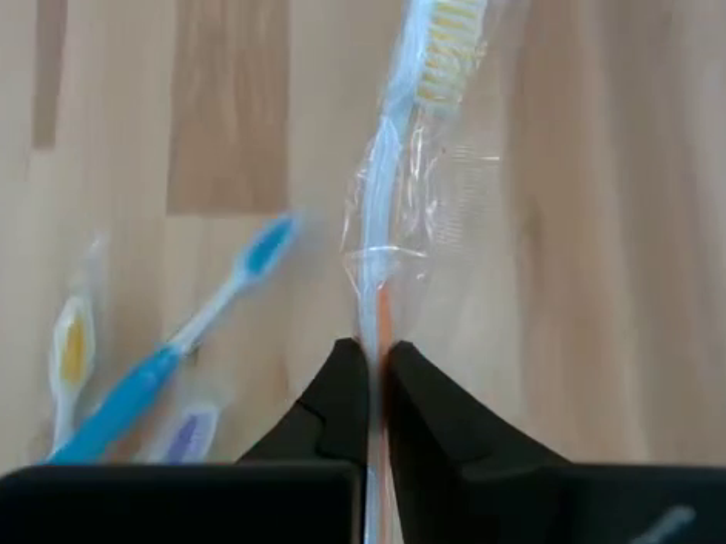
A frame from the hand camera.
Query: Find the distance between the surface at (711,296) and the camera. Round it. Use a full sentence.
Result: Judging by eye, the surface at (711,296) is 0.21 metres from the camera.
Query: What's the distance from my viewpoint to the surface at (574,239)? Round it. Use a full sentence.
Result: The camera is separated from the surface at (574,239) by 0.20 metres.
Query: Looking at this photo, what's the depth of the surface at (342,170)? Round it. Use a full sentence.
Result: The depth at the surface at (342,170) is 0.20 metres.
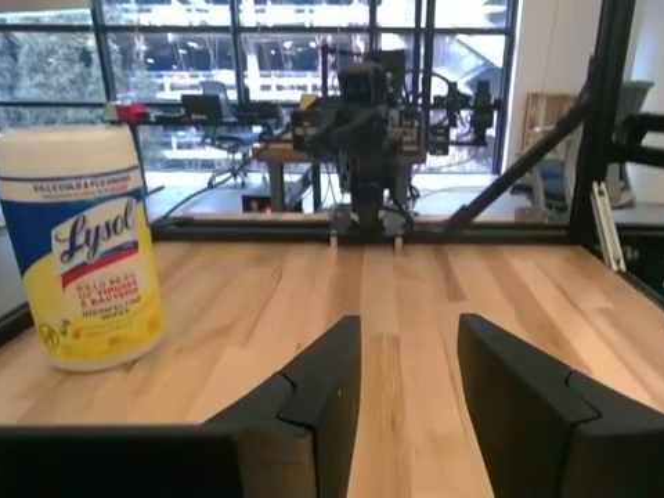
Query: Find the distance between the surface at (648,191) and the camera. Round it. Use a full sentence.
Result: Judging by eye, the surface at (648,191) is 3.62 metres from the camera.
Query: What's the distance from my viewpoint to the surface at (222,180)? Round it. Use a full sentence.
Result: The camera is separated from the surface at (222,180) by 4.57 metres.
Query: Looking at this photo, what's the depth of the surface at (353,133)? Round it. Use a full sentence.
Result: The depth at the surface at (353,133) is 0.54 metres.
